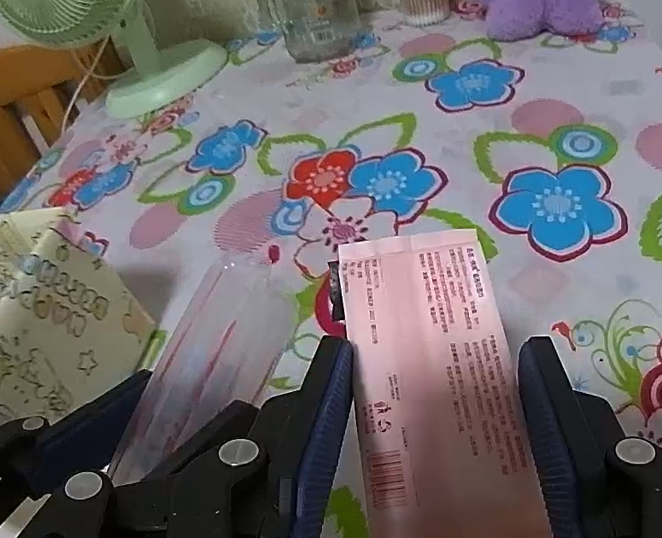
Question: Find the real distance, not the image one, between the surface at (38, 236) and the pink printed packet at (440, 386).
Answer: about 24.4 centimetres

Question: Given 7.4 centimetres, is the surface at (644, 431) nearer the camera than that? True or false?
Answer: false

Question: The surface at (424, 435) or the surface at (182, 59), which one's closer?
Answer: the surface at (424, 435)

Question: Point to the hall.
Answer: not visible

